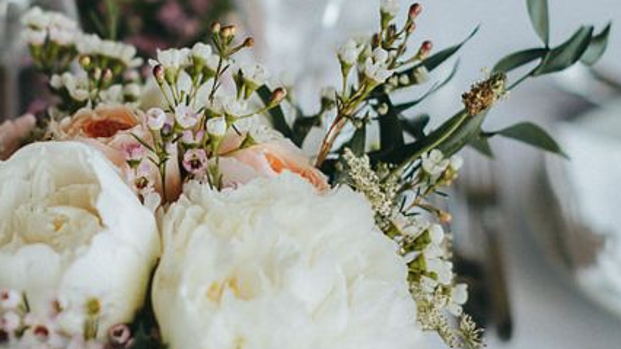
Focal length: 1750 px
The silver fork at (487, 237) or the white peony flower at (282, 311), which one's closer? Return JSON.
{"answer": "white peony flower"}

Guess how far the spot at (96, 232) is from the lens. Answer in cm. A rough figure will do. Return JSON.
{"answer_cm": 62}

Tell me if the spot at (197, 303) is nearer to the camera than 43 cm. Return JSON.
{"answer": false}

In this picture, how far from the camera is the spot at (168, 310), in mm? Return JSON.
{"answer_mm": 614}

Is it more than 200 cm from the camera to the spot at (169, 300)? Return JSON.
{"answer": false}

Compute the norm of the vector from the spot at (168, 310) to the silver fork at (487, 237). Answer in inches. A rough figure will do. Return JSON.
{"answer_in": 16}

